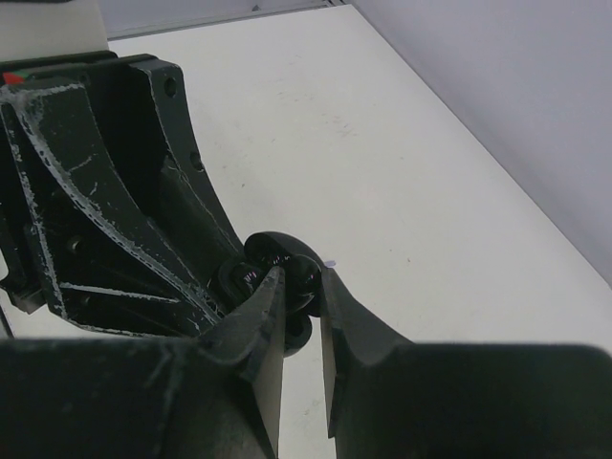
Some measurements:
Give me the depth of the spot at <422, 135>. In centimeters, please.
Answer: 61.7
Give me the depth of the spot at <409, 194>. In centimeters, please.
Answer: 54.7
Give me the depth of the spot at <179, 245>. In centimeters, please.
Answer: 17.6
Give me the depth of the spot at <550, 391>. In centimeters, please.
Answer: 3.1
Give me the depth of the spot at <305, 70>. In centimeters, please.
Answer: 61.2
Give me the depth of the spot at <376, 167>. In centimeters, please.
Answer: 55.3
